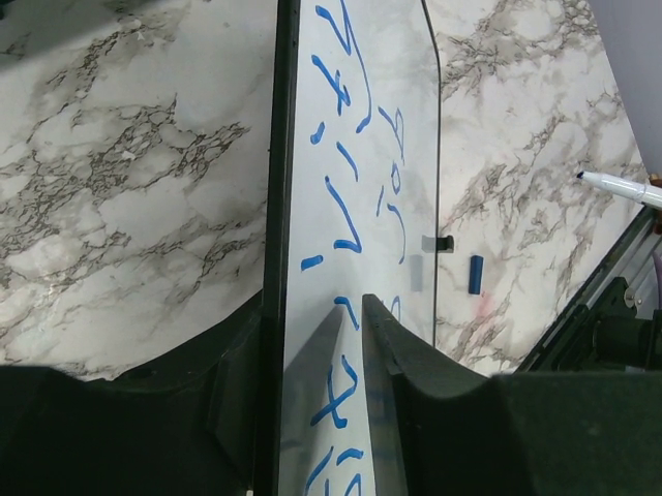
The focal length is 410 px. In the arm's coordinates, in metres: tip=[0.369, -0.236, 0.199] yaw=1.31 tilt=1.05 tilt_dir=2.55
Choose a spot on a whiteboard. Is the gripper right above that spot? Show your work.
Whiteboard: at (366, 97)
Spot straight below the gripper: (316, 303)
Error right in the picture: about 0.033 m
Error up in the picture: about 0.091 m
Picture right, in the arm's axes = (cos(yaw), sin(yaw)) = (cos(1.31), sin(1.31)) = (0.258, 0.966)
Picture up, in the arm's axes = (-sin(yaw), cos(yaw)) = (-0.966, 0.258)
Move = error right * picture right + error up * picture up = 0.033 * (0.258, 0.966) + 0.091 * (-0.966, 0.258) = (-0.079, 0.055) m
New position = tip + move = (0.369, -0.236) + (-0.079, 0.055) = (0.290, -0.181) m
Distance to move = sqrt((-0.079)^2 + 0.055^2) = 0.096 m
Lined up (within 0.02 m)? 0.096 >= 0.02, so no
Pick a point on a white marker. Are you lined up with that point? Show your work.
White marker: at (644, 193)
Spot straight below the gripper: (316, 303)
Error right in the picture: about 0.162 m
Error up in the picture: about 0.052 m
Picture right, in the arm's axes = (cos(yaw), sin(yaw)) = (cos(1.31), sin(1.31)) = (0.258, 0.966)
Picture up, in the arm's axes = (-sin(yaw), cos(yaw)) = (-0.966, 0.258)
Move = error right * picture right + error up * picture up = 0.162 * (0.258, 0.966) + 0.052 * (-0.966, 0.258) = (-0.008, 0.170) m
New position = tip + move = (0.369, -0.236) + (-0.008, 0.170) = (0.361, -0.066) m
Distance to move = sqrt((-0.008)^2 + 0.170^2) = 0.170 m
Lined up (within 0.02 m)? 0.170 >= 0.02, so no
